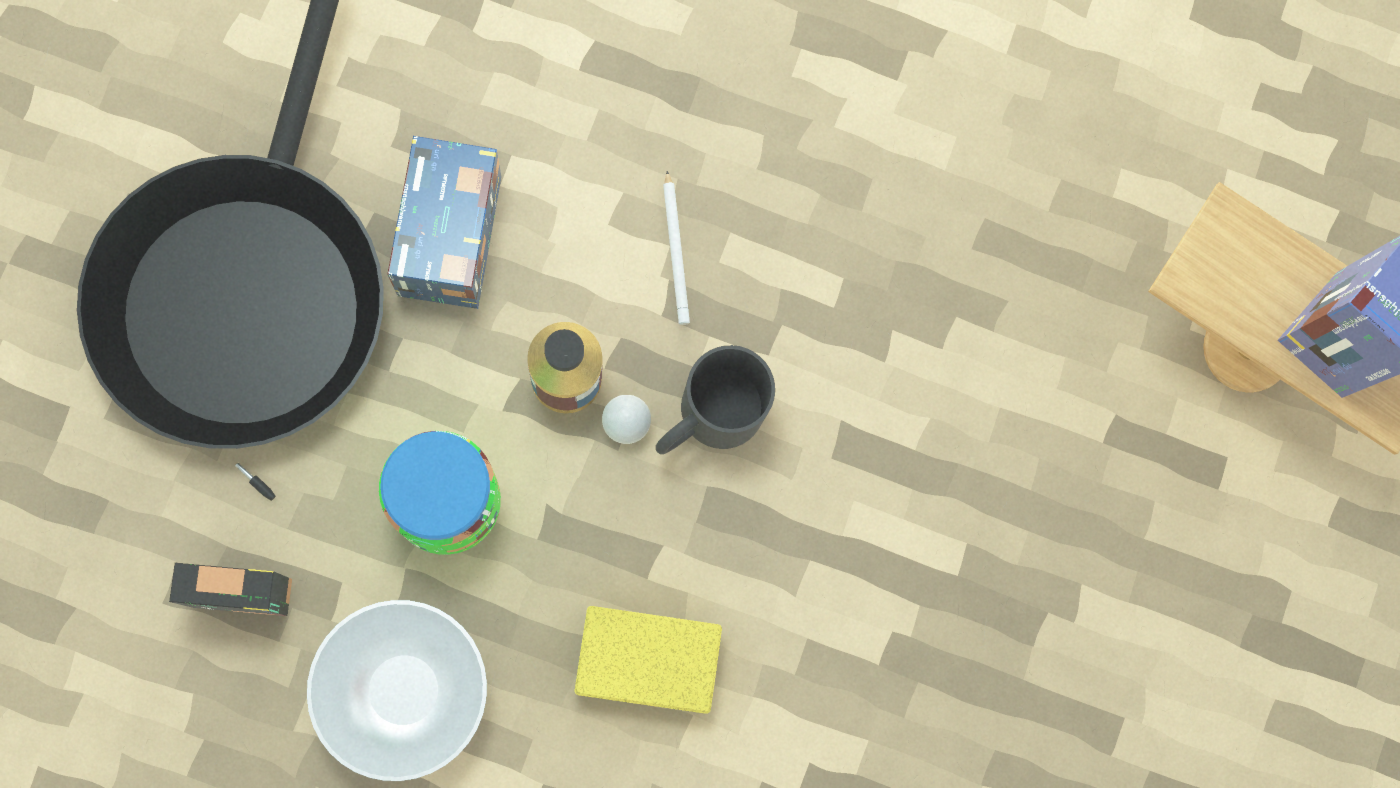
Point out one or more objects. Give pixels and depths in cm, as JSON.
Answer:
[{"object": "jar", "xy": [440, 492], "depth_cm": 128.4}, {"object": "plug", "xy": [257, 483], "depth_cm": 137.4}]

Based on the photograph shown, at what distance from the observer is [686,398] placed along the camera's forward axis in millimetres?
1340

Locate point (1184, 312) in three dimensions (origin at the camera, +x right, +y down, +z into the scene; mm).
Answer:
(373, -63, 1322)

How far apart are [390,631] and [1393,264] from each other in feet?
2.61

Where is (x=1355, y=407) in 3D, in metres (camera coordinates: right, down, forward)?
(0.502, 0.010, 1.315)

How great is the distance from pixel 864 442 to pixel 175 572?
553mm

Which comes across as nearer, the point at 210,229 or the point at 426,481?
the point at 426,481

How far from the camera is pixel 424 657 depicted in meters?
1.36

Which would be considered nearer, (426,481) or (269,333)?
(426,481)

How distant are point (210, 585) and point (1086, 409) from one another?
71.8cm

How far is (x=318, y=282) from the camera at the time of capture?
4.627 ft

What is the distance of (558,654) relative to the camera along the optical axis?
1373mm

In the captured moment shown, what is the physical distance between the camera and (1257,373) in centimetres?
144.2

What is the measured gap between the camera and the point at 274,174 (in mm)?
1393

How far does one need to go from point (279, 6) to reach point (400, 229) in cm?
25.5

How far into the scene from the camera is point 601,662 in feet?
4.40

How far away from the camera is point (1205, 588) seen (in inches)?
55.70

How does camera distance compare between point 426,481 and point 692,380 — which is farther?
point 692,380
